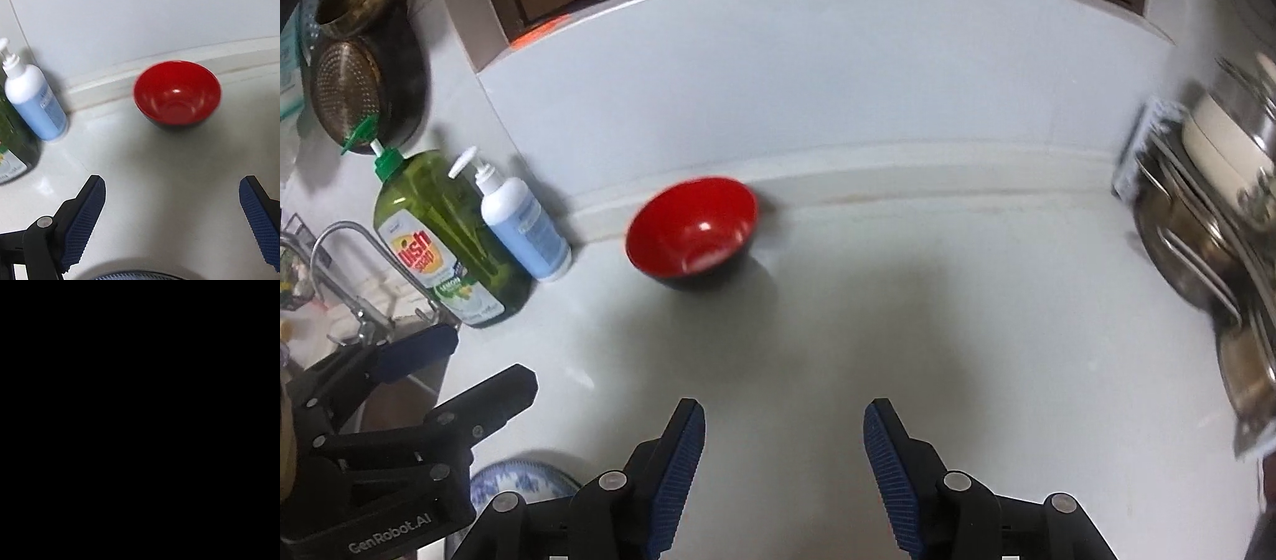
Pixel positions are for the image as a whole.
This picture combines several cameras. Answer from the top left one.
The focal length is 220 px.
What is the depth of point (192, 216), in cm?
25.8
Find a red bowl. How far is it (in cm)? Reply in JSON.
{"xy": [177, 97], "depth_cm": 34.8}
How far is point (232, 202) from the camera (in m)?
0.267
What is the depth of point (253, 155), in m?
0.308
